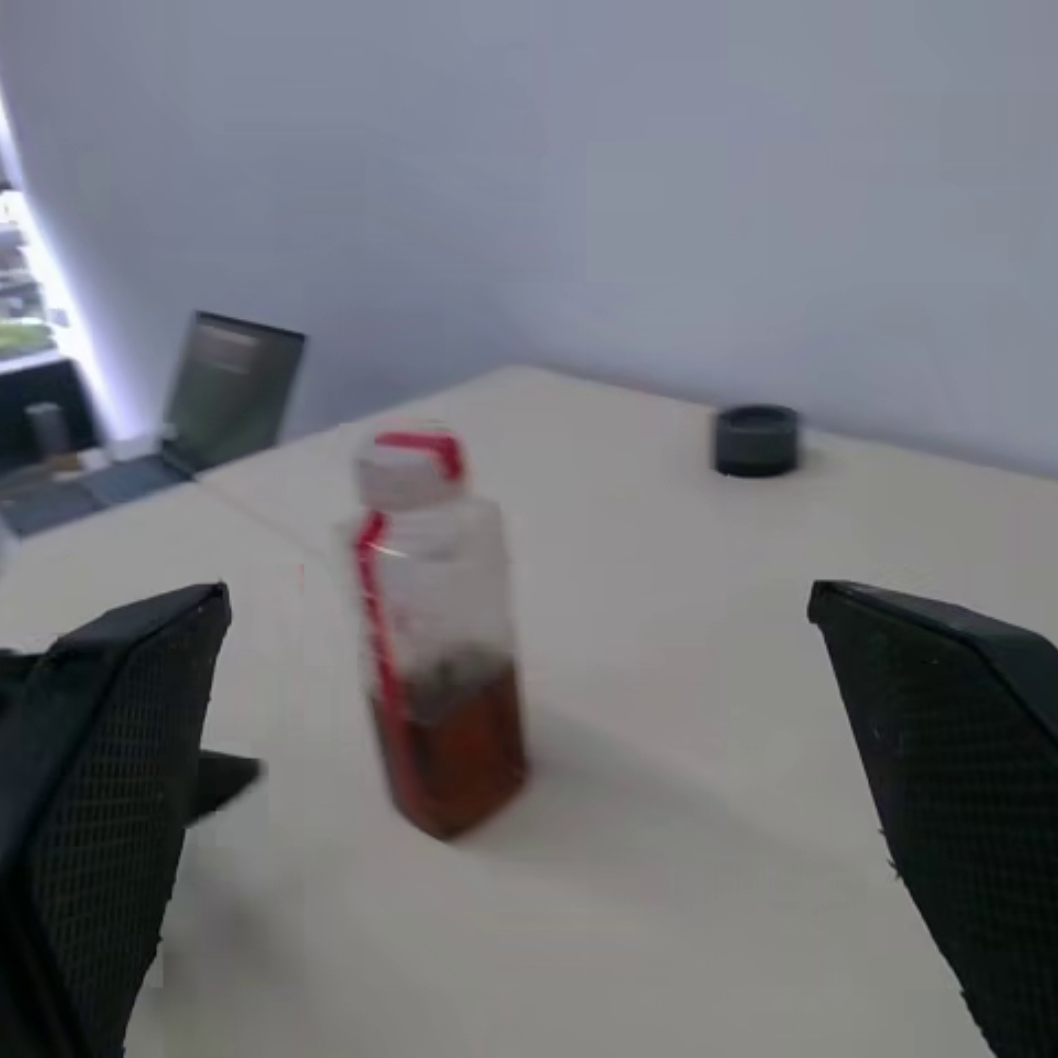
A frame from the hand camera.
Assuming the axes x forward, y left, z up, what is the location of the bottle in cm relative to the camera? 29.9, 0.2, -0.3
